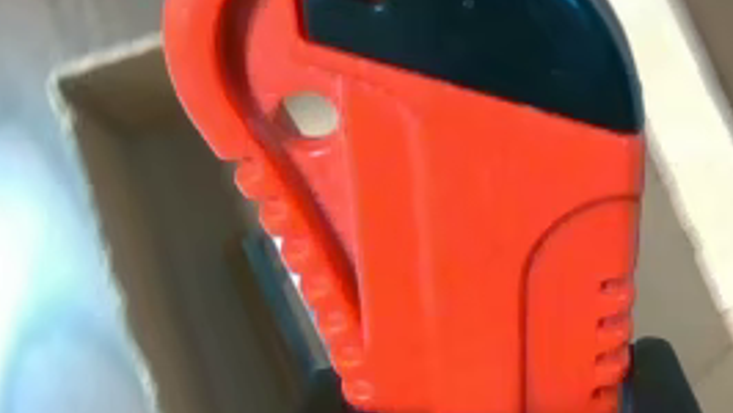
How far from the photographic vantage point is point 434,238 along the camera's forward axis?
7.4 centimetres

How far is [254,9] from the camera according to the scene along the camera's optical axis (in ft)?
0.236

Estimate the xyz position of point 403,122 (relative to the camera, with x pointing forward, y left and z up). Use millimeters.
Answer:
(70, -3, 7)

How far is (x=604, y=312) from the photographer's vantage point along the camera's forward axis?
3.00 inches

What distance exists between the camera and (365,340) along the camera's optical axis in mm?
80

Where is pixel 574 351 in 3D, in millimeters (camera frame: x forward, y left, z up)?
(78, -18, -12)

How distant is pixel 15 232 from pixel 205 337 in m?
0.095

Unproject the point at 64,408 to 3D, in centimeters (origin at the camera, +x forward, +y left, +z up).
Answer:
(40.3, 12.4, -8.3)

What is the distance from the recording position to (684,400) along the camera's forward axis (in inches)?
3.15

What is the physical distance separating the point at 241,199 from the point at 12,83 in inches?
4.56

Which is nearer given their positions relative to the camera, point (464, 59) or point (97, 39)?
point (464, 59)

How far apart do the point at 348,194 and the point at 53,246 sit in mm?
362

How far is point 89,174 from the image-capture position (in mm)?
323

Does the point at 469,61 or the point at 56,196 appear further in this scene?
the point at 56,196

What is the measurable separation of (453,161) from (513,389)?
2.2 centimetres

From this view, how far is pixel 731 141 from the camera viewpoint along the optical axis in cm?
39.9

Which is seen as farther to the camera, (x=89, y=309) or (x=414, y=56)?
(x=89, y=309)

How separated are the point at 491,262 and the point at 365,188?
0.48 inches

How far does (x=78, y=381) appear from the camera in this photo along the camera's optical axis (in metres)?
0.404

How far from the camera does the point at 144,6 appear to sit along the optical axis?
0.427 metres
